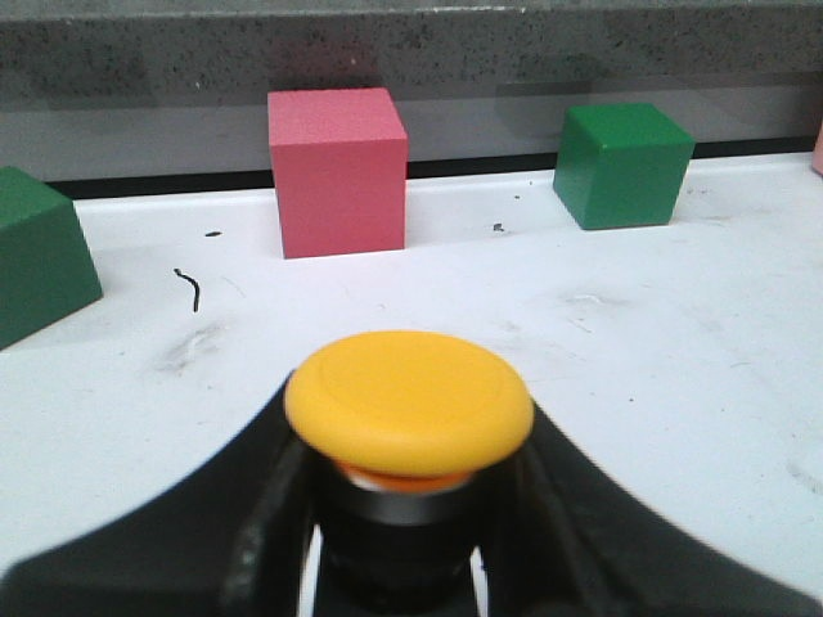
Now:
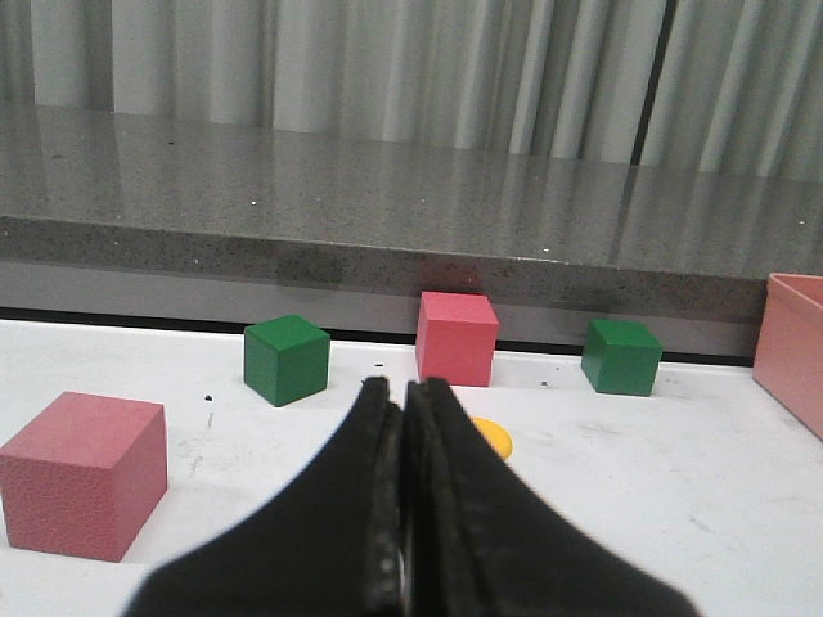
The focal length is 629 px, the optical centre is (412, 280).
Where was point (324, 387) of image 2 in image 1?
[99, 294]
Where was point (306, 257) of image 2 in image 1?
[33, 51]
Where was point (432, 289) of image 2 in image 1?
[289, 87]
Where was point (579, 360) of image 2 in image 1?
[550, 177]
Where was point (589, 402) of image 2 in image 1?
[574, 251]
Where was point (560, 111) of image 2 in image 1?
out of view
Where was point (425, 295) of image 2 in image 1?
[271, 99]
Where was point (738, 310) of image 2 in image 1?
[801, 63]
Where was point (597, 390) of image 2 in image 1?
[584, 226]
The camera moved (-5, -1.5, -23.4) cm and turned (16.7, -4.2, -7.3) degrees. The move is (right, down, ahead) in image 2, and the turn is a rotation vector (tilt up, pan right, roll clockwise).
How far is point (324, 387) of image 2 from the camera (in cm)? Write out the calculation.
In image 1: (99, 294)
Lens distortion: small
With the camera's turn undone = (99, 294) rotated by (-16.7, 4.2, 7.3) degrees = (132, 441)
Disparity in x = 132 - 324 = -192 px
Pixels from centre = 132 - 412 = -280 px
Depth = (focal length × move right - pixels from centre × move ahead) / disparity = (629 × (-5) - (-280) × (-23.4)) / (-192) = (-3145 - 6552) / (-192) = -9697 / (-192) = 50.5 cm
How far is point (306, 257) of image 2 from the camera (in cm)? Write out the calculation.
In image 1: (33, 51)
Lens distortion: small
With the camera's turn undone = (33, 51) rotated by (-16.7, 4.2, 7.3) degrees = (133, 210)
Disparity in x = 133 - 306 = -173 px
Pixels from centre = 133 - 412 = -279 px
Depth = (focal length × move right - pixels from centre × move ahead) / disparity = (629 × (-5) - (-279) × (-23.4)) / (-173) = (-3145 - 6528.6) / (-173) = -9673.6 / (-173) = 55.9 cm
